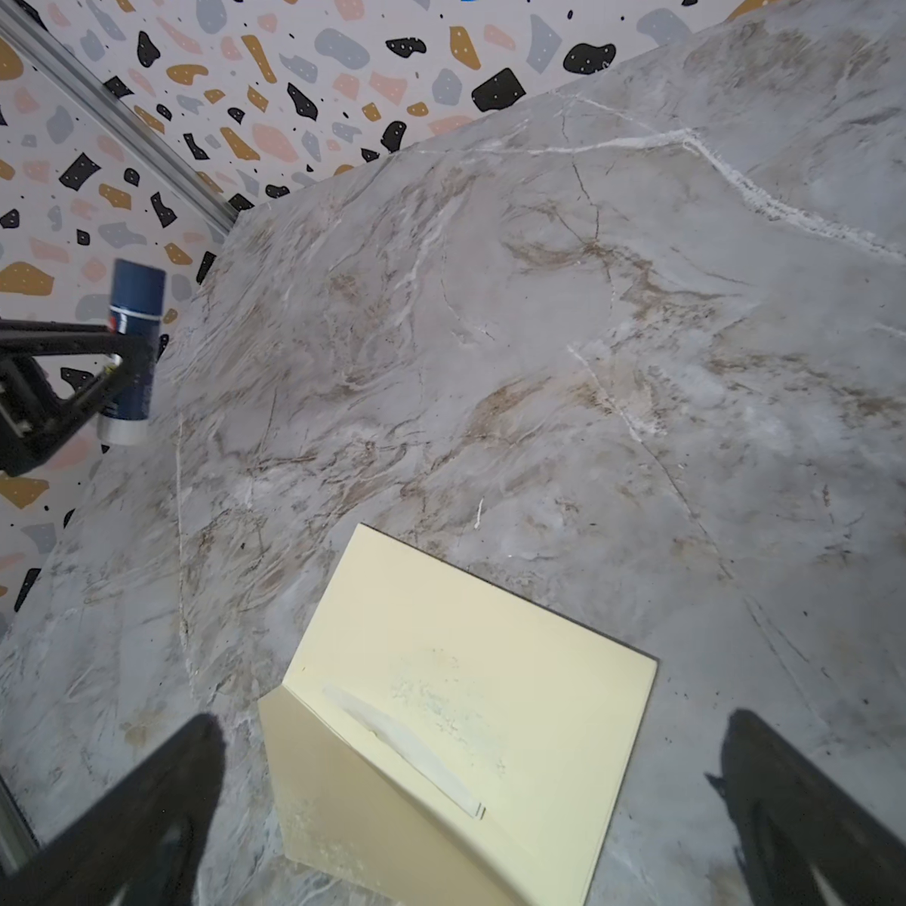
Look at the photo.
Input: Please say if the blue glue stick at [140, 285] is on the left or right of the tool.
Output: Left
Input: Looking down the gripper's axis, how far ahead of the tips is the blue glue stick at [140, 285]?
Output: 23.6 cm
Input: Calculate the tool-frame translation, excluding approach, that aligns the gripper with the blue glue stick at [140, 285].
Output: Left: 18.4 cm and up: 3.5 cm
